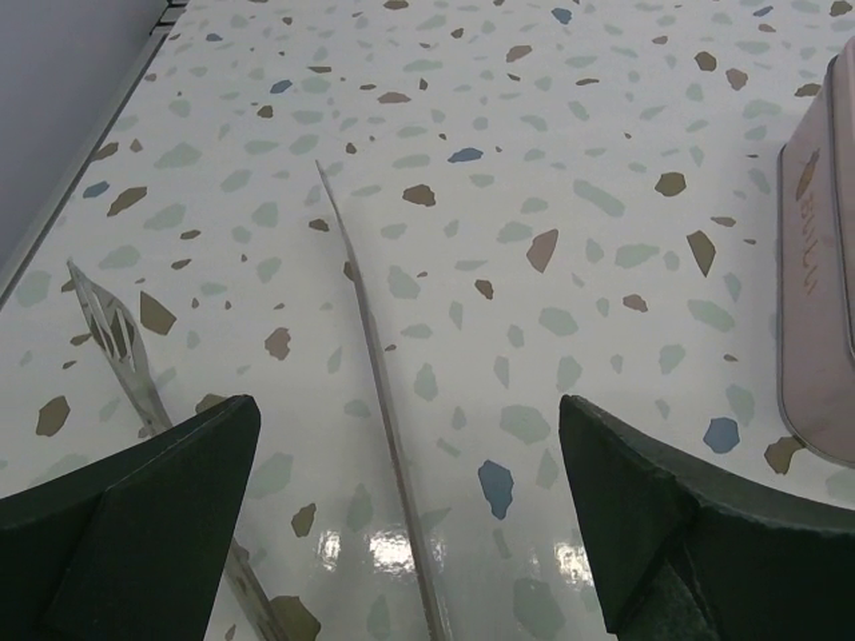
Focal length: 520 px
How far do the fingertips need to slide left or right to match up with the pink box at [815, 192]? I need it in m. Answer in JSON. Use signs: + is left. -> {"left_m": -0.167}
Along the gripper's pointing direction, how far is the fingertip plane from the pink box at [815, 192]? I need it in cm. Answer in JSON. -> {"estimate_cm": 10.2}
